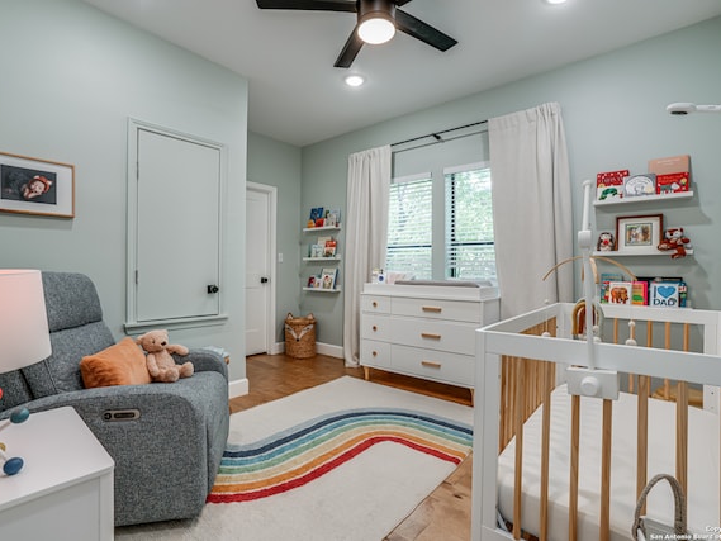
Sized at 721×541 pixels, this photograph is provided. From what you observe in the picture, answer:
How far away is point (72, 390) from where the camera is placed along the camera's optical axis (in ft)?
4.96

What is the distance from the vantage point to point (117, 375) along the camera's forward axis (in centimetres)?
153

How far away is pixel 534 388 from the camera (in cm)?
160

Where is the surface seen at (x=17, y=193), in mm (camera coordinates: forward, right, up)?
(1903, -1800, 405)

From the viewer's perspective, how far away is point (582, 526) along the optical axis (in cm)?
92

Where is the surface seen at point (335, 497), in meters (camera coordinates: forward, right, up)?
(1.66, -0.11, -1.02)

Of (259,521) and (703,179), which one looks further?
(703,179)

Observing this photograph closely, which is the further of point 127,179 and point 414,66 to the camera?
point 414,66

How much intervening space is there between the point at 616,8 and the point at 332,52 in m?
1.77

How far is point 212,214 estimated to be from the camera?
2780 mm

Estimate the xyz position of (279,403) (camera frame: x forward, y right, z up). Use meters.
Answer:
(2.76, -0.61, -1.00)

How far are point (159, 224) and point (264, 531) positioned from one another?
6.44ft

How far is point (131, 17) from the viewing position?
2.29 m

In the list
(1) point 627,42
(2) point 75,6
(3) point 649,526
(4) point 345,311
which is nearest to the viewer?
(3) point 649,526

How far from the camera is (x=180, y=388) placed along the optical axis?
1.48 metres

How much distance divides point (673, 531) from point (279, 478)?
154cm

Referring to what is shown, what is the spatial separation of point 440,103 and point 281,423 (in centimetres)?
305

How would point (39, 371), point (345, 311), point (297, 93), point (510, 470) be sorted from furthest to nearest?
point (345, 311)
point (297, 93)
point (39, 371)
point (510, 470)

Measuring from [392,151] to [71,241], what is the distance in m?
2.83

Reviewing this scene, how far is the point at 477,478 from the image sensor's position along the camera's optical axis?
3.48ft

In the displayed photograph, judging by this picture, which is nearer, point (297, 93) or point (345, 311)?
point (297, 93)

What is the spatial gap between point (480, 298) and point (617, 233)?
1002 millimetres

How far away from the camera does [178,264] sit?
8.49 feet
